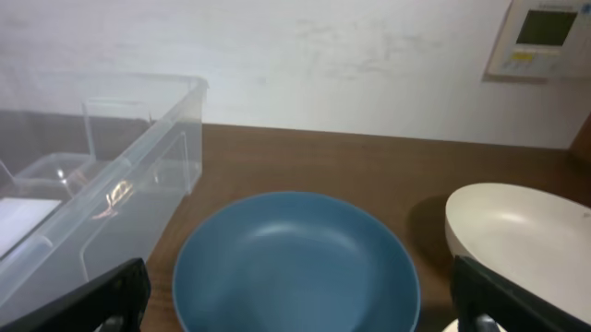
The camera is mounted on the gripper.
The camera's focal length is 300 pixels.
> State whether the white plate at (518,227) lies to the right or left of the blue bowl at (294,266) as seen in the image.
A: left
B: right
B
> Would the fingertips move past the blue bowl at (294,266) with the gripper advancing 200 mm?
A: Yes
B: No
A
